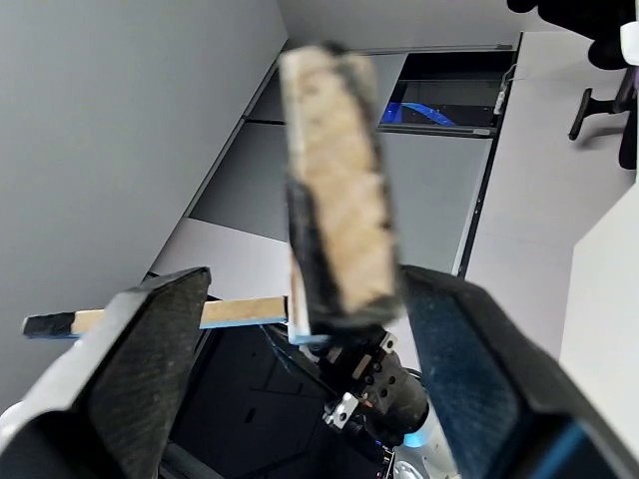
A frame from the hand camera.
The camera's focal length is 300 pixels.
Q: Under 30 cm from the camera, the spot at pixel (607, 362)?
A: No.
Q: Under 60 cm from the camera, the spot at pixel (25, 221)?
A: No.
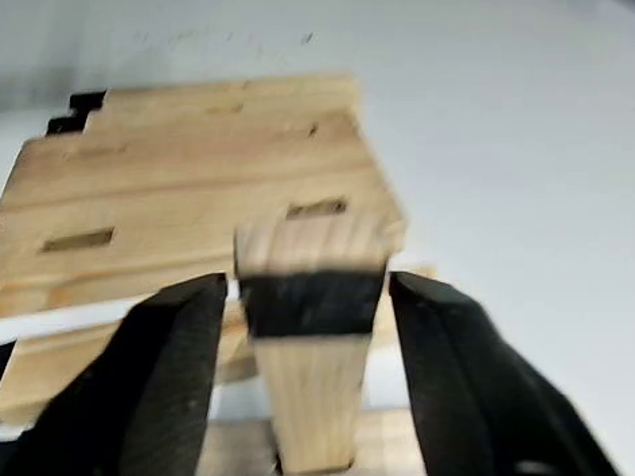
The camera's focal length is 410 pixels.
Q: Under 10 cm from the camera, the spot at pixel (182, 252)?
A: No.
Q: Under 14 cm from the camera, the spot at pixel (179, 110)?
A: No.
